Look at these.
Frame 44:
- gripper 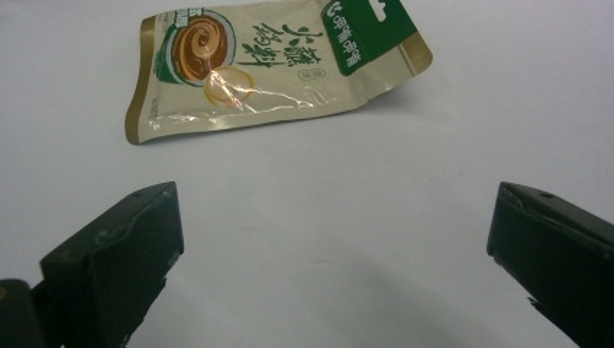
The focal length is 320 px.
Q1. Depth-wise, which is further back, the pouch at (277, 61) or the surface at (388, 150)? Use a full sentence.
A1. Of the pouch at (277, 61) and the surface at (388, 150), the one farther from the camera is the pouch at (277, 61).

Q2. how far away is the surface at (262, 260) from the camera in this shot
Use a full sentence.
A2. The estimated depth of the surface at (262, 260) from the camera is 142mm.

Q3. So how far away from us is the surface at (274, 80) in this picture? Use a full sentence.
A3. The surface at (274, 80) has a depth from the camera of 195mm.

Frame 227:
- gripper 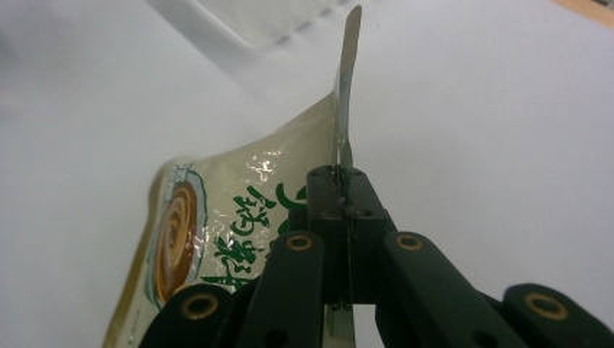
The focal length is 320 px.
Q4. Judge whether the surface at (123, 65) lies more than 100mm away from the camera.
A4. Yes.

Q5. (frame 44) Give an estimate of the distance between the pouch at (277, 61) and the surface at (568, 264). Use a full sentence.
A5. The pouch at (277, 61) and the surface at (568, 264) are 181mm apart.

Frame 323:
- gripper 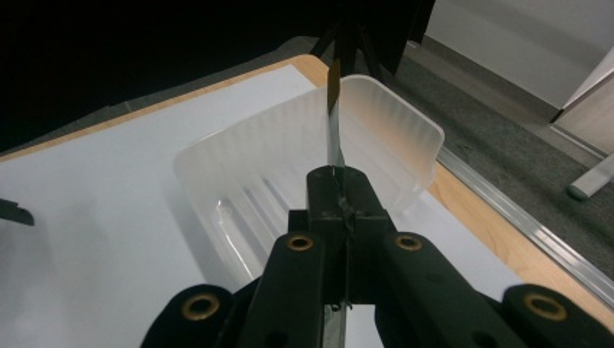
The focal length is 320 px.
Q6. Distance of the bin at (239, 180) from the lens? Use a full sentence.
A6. The bin at (239, 180) appears at a camera distance of 358mm.

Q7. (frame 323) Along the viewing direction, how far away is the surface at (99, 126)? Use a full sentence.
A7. The surface at (99, 126) has a depth from the camera of 460mm.

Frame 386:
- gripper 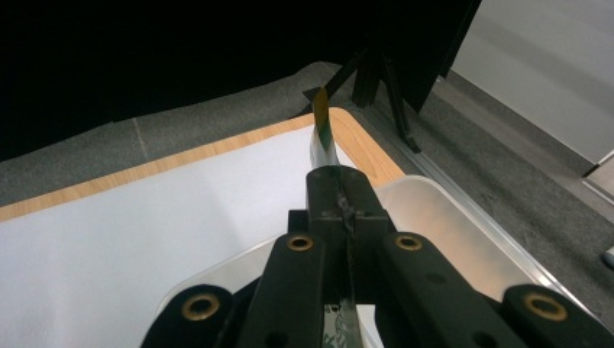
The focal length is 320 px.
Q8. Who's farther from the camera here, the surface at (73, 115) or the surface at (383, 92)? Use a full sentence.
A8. Given the surface at (73, 115) and the surface at (383, 92), the farther one from the lens is the surface at (383, 92).

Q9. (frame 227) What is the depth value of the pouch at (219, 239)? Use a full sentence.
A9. Relative to the camera, the pouch at (219, 239) sits at a depth of 184mm.

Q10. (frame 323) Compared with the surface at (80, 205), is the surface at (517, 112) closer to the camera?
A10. No.

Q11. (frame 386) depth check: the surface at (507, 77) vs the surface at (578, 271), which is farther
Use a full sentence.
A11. When the surface at (507, 77) and the surface at (578, 271) are compared by camera distance, the farther is the surface at (507, 77).

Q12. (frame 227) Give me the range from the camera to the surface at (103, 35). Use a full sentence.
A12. The camera sees the surface at (103, 35) at a depth of 275mm.

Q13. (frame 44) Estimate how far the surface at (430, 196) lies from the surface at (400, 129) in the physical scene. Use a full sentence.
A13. Taking depth into account, the surface at (400, 129) and the surface at (430, 196) are 44mm apart.

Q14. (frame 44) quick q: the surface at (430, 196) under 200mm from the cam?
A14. Yes.

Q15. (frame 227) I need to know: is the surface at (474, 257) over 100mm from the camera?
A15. Yes.

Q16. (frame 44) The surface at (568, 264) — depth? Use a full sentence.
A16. In camera coordinates, the surface at (568, 264) has a depth of 65mm.

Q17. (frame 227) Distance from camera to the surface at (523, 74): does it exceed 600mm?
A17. No.

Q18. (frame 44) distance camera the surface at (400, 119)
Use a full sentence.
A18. The z-distance from the camera to the surface at (400, 119) is 184mm.

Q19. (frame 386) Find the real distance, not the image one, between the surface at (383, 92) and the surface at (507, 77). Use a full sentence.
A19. The Euclidean distance from the surface at (383, 92) to the surface at (507, 77) measures 581mm.

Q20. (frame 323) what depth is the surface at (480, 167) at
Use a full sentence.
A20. From where the picture was taken, the surface at (480, 167) is about 1285mm away.

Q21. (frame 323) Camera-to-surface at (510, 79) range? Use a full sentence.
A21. Judging by eye, the surface at (510, 79) is 1538mm from the camera.

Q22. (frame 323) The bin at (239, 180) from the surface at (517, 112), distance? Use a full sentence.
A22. The actual distance between the bin at (239, 180) and the surface at (517, 112) is close to 1596mm.

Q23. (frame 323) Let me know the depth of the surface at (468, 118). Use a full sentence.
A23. The distance between the camera and the surface at (468, 118) comes out to 1465mm.

